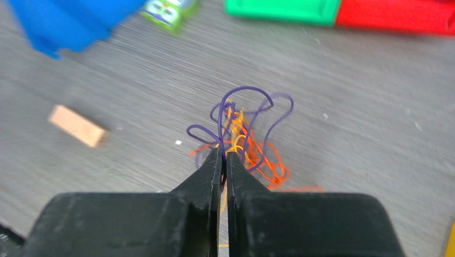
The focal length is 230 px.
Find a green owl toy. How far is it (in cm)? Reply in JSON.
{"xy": [164, 13], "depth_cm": 29.1}
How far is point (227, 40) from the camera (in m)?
0.293
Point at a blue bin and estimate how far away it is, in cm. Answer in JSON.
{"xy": [64, 23], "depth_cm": 26.7}
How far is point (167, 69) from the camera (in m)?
0.297
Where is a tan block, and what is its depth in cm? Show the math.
Location: (64, 118)
Edge pixels: (71, 135), (83, 116)
Size in pixels = √((83 - 71)² + (135 - 116)²) = 22 px
Actual size ≈ 2.6 cm
Distance = focal length × actual size / size in pixels = 230 × 2.6 / 22 = 27.2 cm
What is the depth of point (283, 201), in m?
0.034
